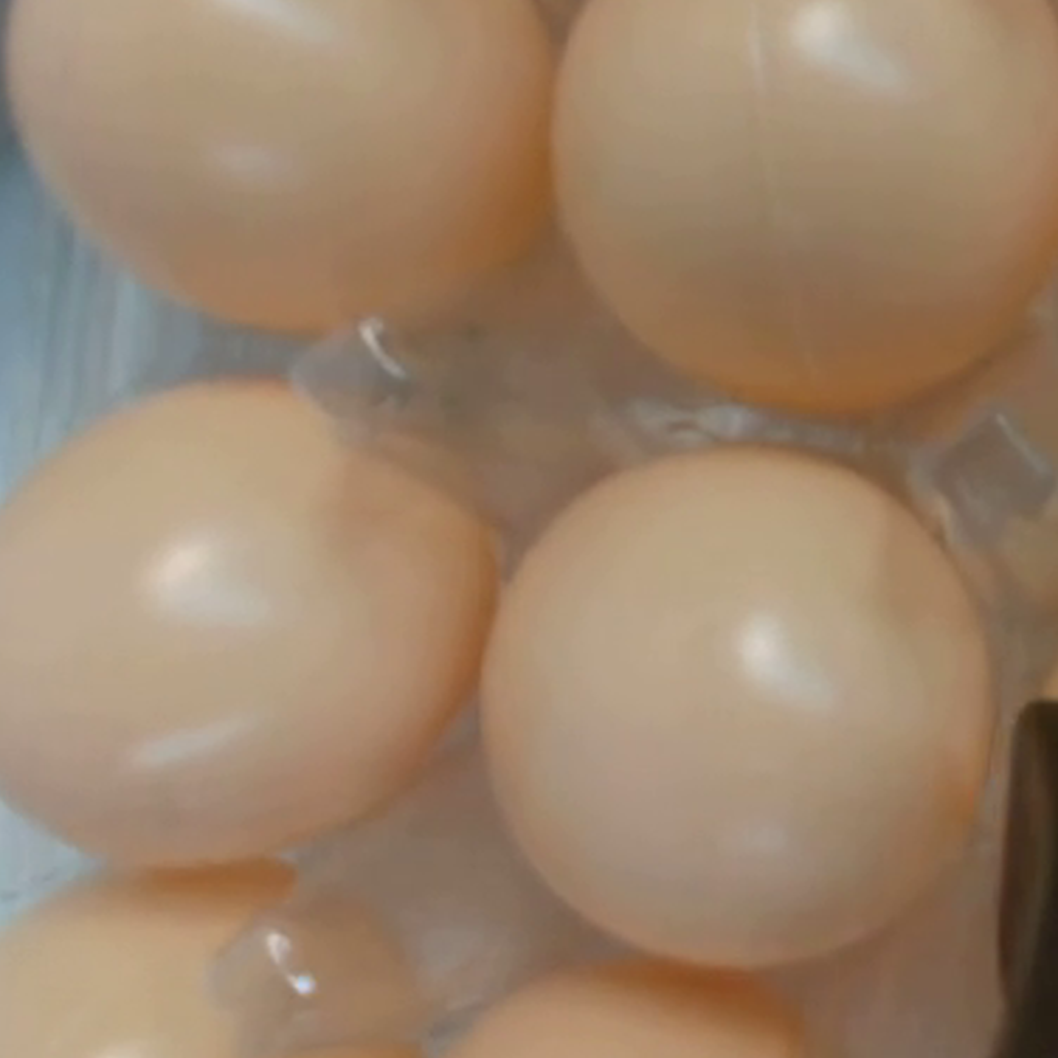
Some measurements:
### check: width of the egg @ (220, 620) < 2 cm? Answer yes or no.
no

### what depth is the egg @ (220, 620) at
I need it in centimetres. Digits only.
14.2

